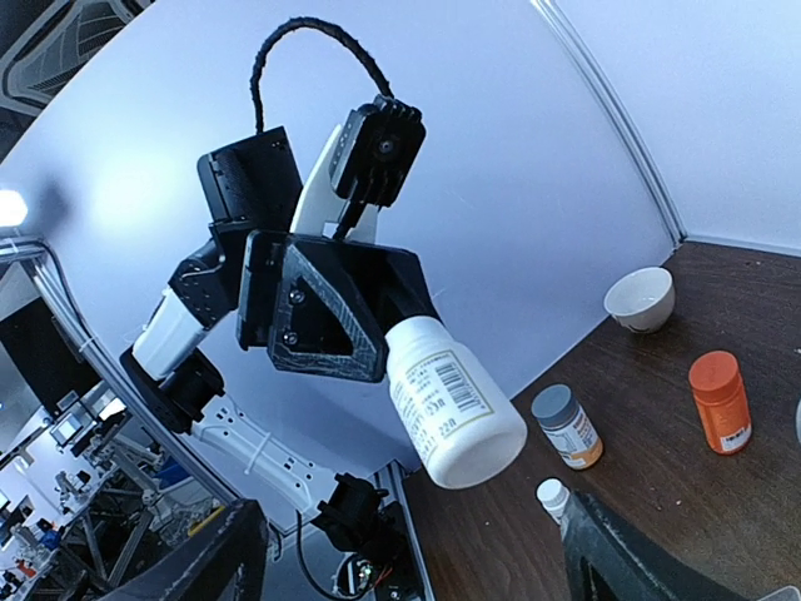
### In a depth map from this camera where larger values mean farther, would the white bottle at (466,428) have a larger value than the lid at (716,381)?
No

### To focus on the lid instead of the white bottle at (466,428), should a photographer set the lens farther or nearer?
Farther

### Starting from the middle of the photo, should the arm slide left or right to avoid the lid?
Left

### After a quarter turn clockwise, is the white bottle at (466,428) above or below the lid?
Above

